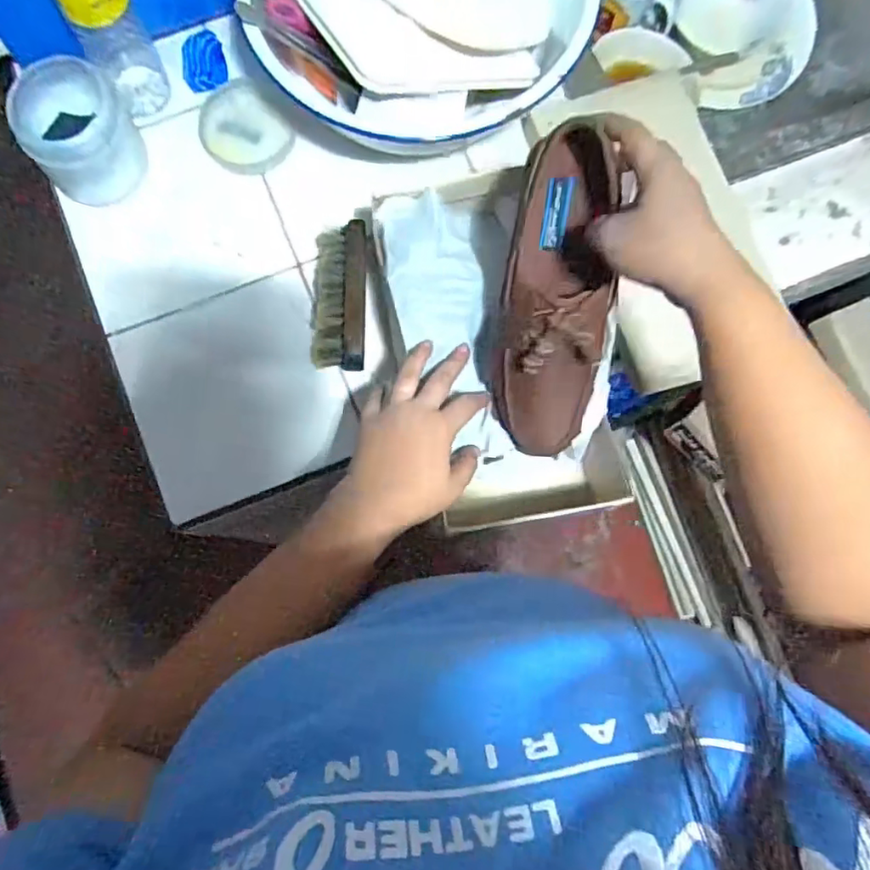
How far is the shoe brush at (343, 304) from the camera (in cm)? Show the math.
Opposite edges: (352, 219), (344, 371)
Real span parallel to the image plane: about 14.3 cm
Apparent span = sqrt((352 - 344)^2 + (371 - 219)^2) = 152 px
Focal length: about 570 px
Distance = focal length * real span / apparent span = 570 * 14.3 / 152 = 53.6 cm
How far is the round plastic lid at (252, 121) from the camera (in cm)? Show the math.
Opposite edges: (208, 96), (274, 168)
Real span parallel to the image plane: about 9.8 cm
Apparent span = sqrt((274 - 208)^2 + (168 - 96)^2) = 98 px
Distance = focal length * real span / apparent span = 570 * 9.8 / 98 = 57.0 cm
